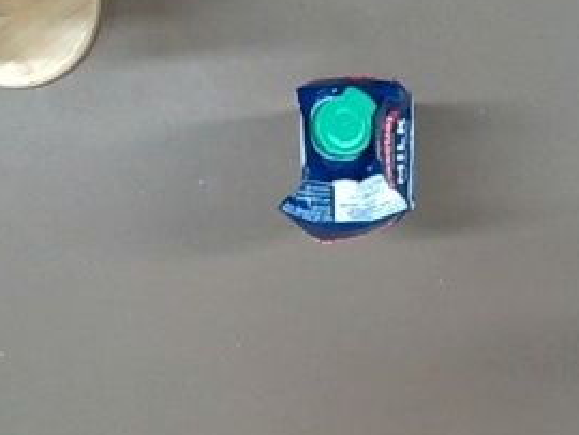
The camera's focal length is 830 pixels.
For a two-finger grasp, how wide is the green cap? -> 0.030 m
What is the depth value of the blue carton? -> 0.420 m
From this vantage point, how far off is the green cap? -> 0.419 m
